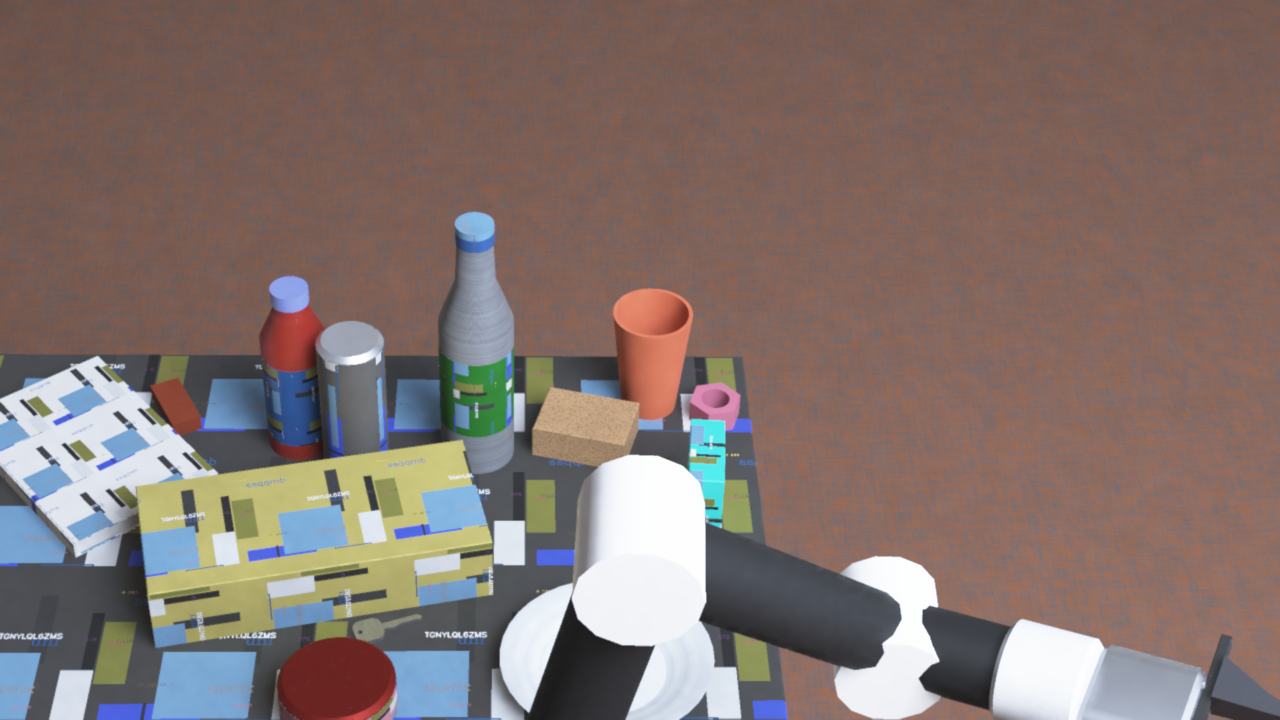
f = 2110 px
Operator: Please compute the straight-line distance between the bottle located at (477,352) and pixel (34,495). No need to be exact.
Robot: 0.4 meters
Operator: how far away is the box located at (584,427) from the can located at (337,682)
No need to be exact.
Robot: 0.3 meters
Operator: Camera distance of the can located at (337,682)? No need to be exact.
Robot: 1.5 meters
Operator: Tell me the distance from the viewpoint to the box located at (584,427). No need to be exact.
Robot: 1.7 meters
Operator: How far is pixel (457,585) from where the picture was taken? No need to be exact.
Robot: 1.6 meters
